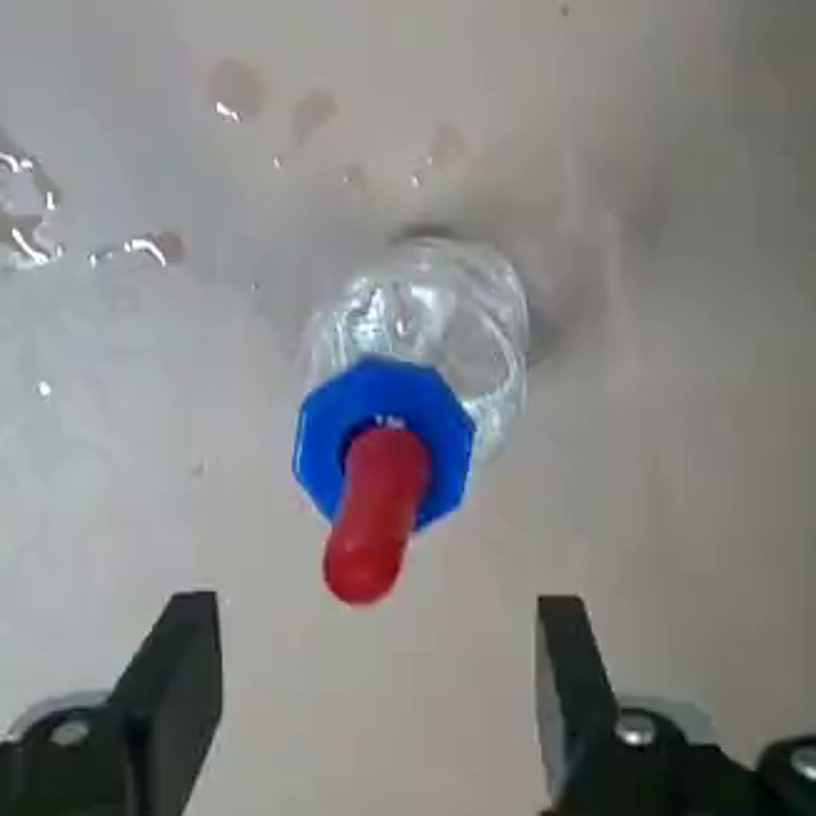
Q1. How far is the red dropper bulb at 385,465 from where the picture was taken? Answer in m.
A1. 0.176 m from the camera.

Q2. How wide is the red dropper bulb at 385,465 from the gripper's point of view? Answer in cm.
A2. It measures about 1.2 cm.

